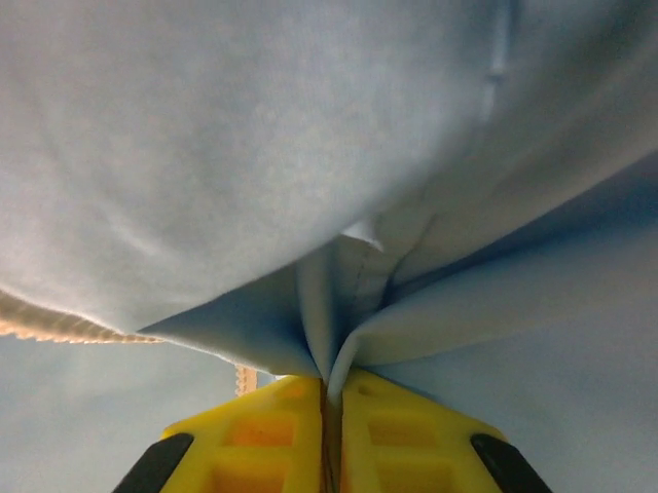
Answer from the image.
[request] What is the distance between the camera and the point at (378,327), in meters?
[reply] 0.078 meters.
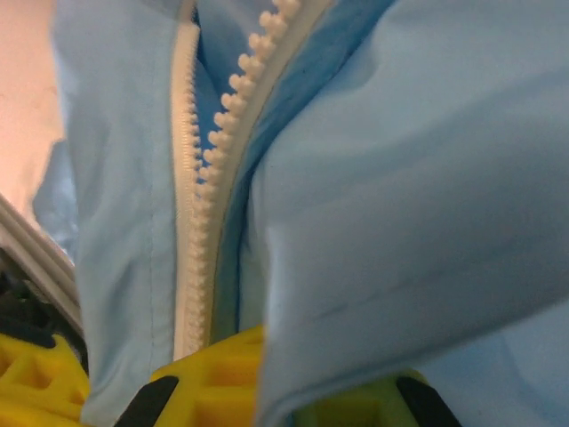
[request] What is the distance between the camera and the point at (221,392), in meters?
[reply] 0.060 meters.
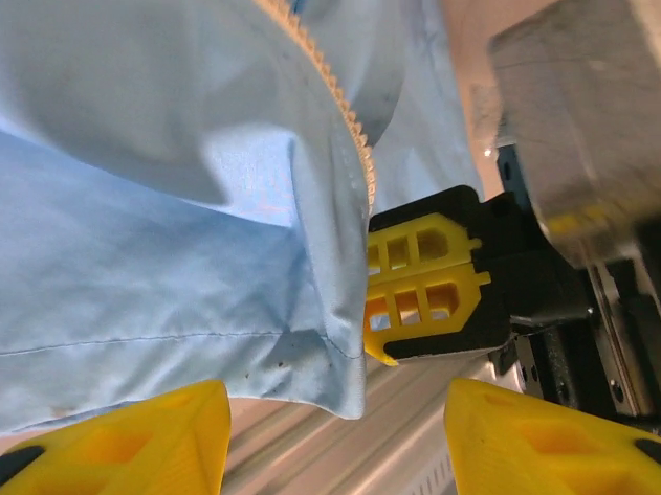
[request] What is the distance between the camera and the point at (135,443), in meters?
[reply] 0.073 meters.
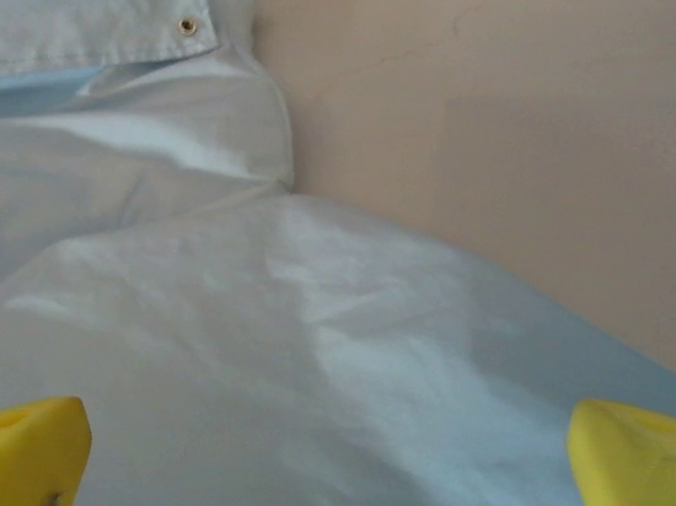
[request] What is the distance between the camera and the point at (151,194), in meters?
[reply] 0.236 meters.
